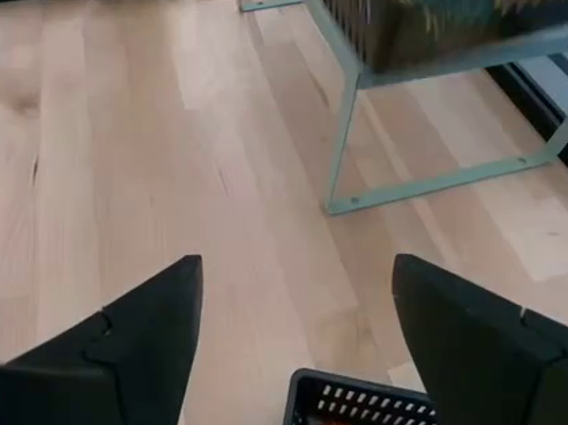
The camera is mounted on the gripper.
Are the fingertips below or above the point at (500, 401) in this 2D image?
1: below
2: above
2
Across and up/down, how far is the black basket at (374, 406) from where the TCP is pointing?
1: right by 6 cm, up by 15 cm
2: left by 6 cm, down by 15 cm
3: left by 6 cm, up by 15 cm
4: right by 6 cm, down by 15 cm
4
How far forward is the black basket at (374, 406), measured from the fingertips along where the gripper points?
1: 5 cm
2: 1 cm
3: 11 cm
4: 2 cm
3
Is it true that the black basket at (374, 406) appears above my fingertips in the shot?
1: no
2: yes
1
